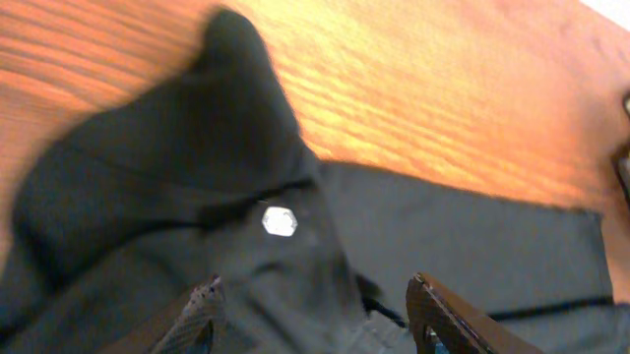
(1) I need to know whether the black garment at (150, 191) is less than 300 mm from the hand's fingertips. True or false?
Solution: True.
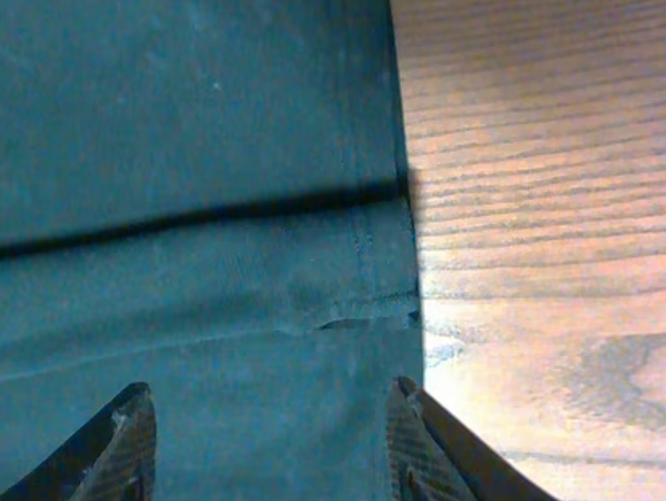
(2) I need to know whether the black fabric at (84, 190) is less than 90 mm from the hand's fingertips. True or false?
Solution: False.
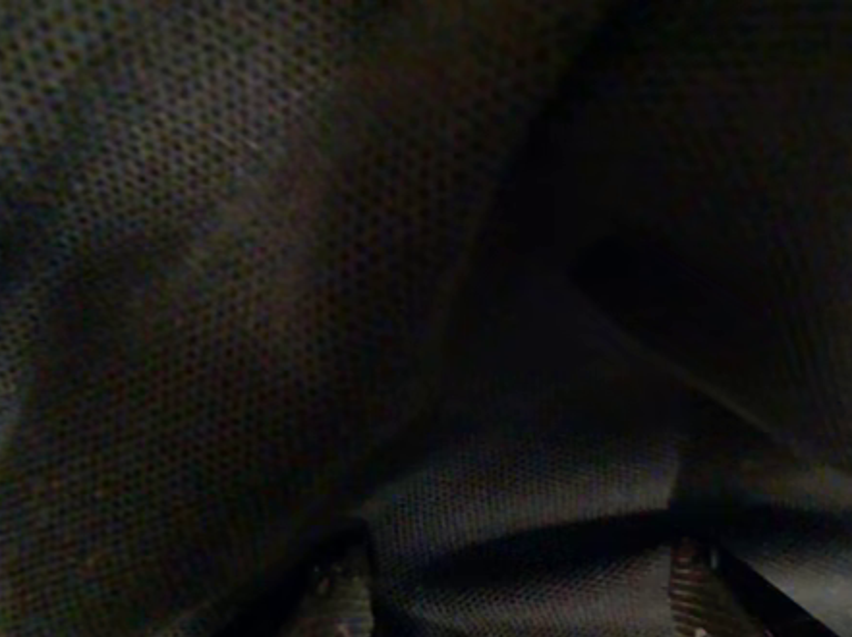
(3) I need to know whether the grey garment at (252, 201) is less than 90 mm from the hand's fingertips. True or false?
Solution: True.
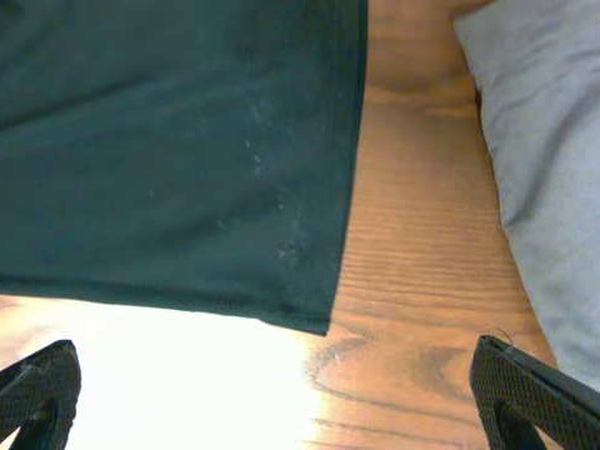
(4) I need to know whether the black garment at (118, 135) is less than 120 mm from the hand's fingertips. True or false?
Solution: False.
